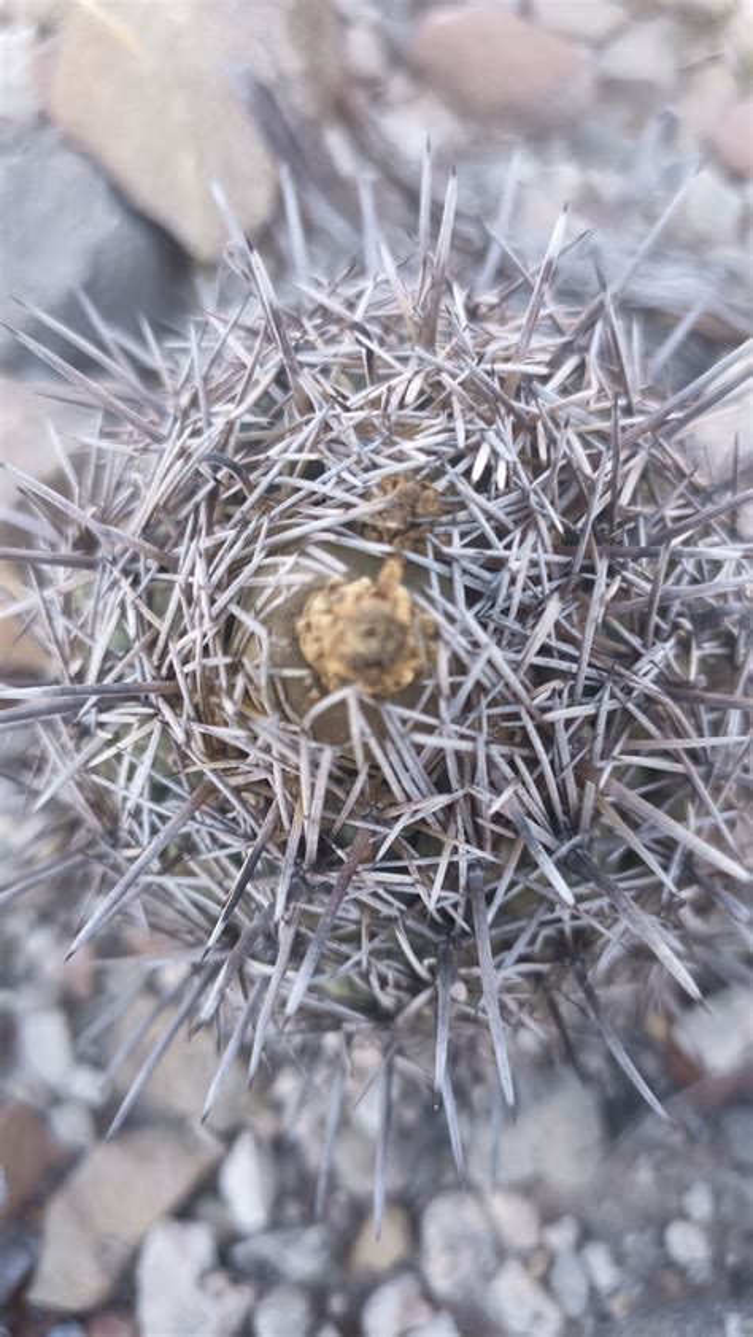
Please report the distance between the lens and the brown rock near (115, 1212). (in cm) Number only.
24.8

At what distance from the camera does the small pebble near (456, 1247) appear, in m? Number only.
0.244

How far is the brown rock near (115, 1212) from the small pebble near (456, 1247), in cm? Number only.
4.9

